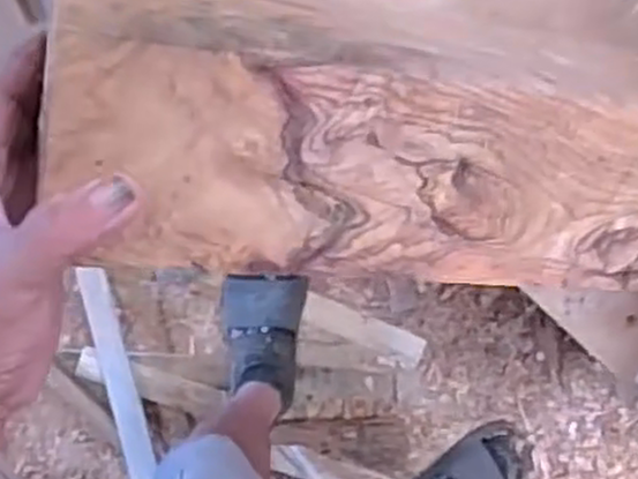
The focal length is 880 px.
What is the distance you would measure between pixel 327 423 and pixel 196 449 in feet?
1.504

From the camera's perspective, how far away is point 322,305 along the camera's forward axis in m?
1.185

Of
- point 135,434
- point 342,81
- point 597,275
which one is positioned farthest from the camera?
point 135,434

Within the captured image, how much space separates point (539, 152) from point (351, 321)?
2.670ft

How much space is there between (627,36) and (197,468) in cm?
47.1

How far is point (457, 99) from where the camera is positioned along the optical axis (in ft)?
1.183

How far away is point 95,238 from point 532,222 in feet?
0.652

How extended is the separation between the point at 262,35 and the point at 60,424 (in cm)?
103.5

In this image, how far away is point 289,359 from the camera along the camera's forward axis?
1.155 metres

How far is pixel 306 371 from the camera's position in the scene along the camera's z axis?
3.977ft

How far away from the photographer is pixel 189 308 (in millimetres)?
1200

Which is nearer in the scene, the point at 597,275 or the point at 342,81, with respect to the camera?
the point at 342,81

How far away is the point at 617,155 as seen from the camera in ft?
1.308

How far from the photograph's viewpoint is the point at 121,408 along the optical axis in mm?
1178

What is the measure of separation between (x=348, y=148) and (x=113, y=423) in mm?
937

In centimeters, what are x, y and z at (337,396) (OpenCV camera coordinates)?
(2.6, 21.5, 121.2)

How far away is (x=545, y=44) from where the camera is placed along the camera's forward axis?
439 mm

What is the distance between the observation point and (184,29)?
32.7cm

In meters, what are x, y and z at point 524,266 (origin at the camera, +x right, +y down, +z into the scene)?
(0.100, 0.013, 0.424)

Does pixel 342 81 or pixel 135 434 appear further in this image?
pixel 135 434

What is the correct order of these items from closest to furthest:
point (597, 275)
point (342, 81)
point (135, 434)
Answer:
point (342, 81), point (597, 275), point (135, 434)

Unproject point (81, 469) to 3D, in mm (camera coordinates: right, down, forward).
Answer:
(-336, 325, 1264)
